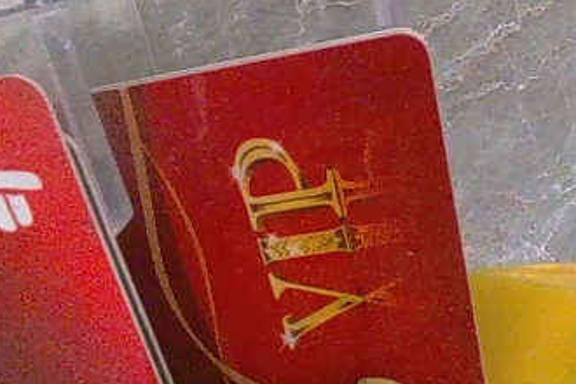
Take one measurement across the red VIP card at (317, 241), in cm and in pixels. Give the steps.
Real size ≈ 4.1 cm
Edge pixels: (132, 273), (456, 218)
Size in pixels = √((456 - 132)² + (273 - 218)²) = 329 px
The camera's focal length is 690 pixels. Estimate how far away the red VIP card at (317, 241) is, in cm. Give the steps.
Depth = focal length × real size / size in pixels = 690 × 4.1 / 329 = 8.6 cm
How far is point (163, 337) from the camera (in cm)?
8.7
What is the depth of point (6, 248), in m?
0.080
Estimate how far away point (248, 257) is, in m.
0.086
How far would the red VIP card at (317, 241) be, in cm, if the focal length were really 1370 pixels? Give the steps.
Depth = focal length × real size / size in pixels = 1370 × 4.1 / 329 = 17.1 cm
